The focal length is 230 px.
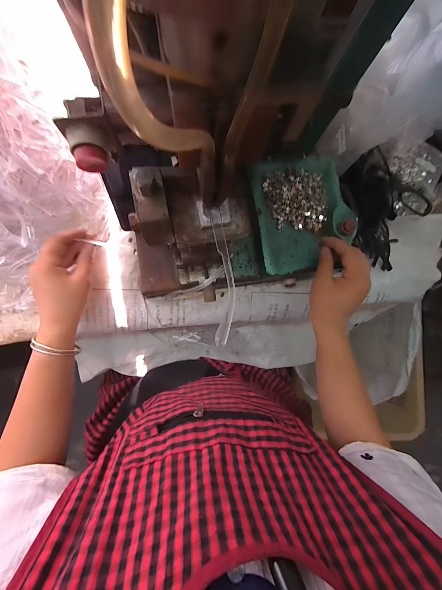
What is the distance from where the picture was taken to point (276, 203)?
1.303 feet

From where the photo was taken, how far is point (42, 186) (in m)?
0.390

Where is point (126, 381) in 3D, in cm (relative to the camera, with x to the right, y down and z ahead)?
(-20.0, 18.3, 49.3)

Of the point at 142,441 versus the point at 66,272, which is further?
the point at 66,272

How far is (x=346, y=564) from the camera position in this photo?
0.164 metres

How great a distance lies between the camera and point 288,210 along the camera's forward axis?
1.328 ft

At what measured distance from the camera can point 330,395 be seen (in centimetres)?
36.9

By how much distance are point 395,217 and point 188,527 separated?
619 mm

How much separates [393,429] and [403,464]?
1.869 m

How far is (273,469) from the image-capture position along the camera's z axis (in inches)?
8.86

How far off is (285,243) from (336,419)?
29.5cm

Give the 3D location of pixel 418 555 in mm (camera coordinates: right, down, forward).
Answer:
(140, 185, 165)

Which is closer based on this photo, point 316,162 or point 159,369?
point 316,162

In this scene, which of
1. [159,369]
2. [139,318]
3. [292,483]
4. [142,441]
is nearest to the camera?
[292,483]

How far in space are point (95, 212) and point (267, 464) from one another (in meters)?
0.471

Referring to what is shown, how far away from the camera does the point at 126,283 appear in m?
0.409

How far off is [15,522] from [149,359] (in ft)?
1.019

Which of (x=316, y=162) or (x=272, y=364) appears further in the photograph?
(x=272, y=364)

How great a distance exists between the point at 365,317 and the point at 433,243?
26.8 cm

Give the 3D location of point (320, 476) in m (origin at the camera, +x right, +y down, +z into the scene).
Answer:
(0.095, 0.174, 0.224)

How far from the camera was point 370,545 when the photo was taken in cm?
17.4

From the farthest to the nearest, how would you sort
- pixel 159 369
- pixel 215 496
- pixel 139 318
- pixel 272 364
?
pixel 272 364 → pixel 159 369 → pixel 139 318 → pixel 215 496

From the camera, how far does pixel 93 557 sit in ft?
0.542
